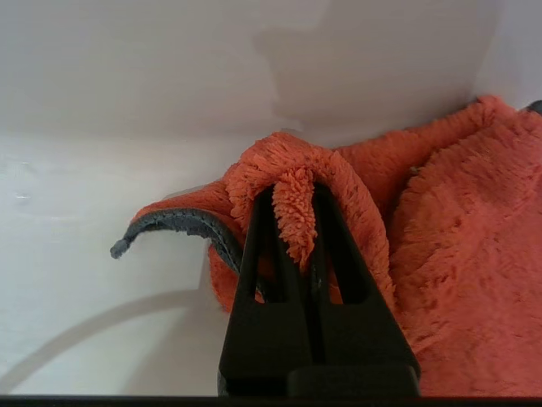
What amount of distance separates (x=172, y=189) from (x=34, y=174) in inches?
2.18

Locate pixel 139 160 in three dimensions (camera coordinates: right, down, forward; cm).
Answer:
(-5.4, -1.8, 14.8)

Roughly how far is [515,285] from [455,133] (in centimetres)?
6.4

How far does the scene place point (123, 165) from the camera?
0.484 ft

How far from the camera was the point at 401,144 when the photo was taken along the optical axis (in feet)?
0.478

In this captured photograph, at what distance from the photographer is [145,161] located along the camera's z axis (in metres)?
0.148

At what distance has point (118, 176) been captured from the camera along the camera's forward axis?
0.484ft

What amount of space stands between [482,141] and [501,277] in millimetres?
54

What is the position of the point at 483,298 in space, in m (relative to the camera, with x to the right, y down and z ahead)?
(0.082, 0.037, 0.143)

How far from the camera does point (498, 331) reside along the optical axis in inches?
5.62

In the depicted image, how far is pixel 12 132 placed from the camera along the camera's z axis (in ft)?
0.469

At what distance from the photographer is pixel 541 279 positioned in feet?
0.479

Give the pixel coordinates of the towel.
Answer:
(469, 255)

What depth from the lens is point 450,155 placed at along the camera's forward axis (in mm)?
139

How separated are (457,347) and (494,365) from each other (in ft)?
0.050
